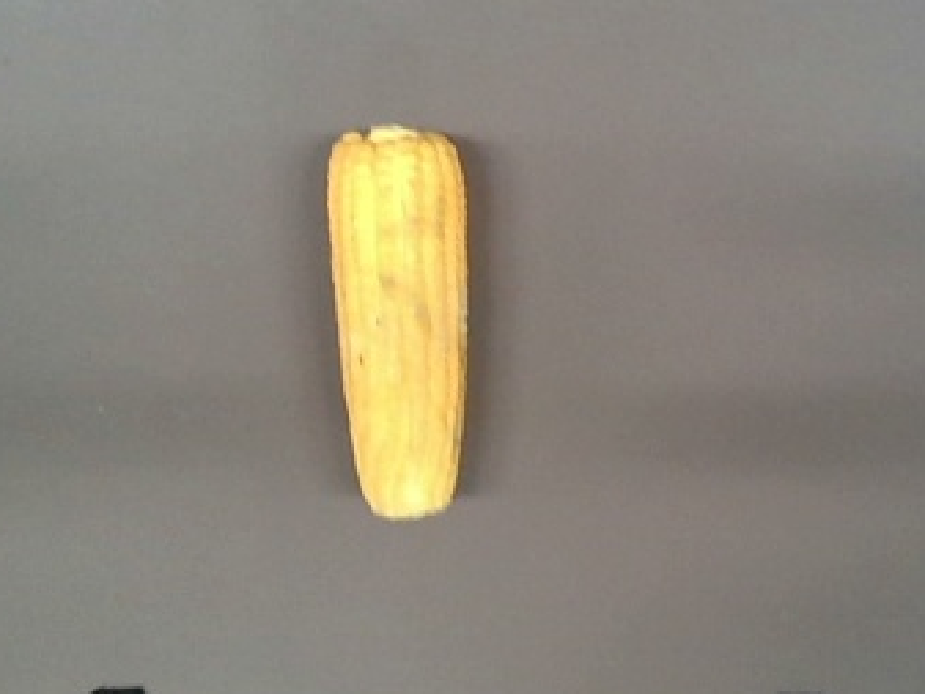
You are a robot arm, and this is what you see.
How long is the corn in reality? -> 15.5 cm
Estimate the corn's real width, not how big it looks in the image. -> 5.0 cm
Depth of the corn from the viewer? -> 39.4 cm
